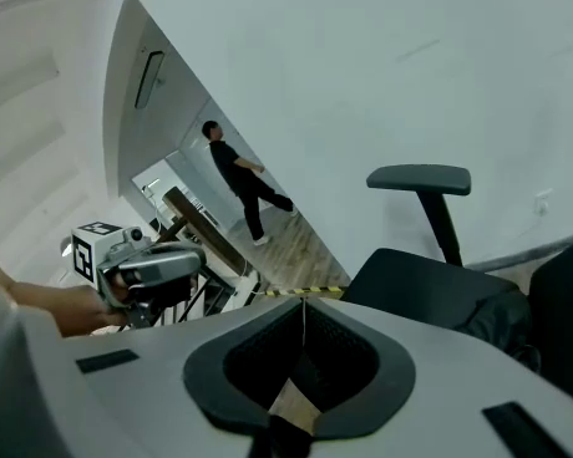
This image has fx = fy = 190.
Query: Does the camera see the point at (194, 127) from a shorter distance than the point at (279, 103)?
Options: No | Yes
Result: No
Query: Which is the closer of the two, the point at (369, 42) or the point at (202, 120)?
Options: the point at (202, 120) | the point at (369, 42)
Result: the point at (369, 42)
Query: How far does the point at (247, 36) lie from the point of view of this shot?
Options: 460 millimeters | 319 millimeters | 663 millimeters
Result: 460 millimeters
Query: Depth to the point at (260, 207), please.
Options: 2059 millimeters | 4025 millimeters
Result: 4025 millimeters
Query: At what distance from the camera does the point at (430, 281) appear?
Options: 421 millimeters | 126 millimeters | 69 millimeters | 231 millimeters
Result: 421 millimeters
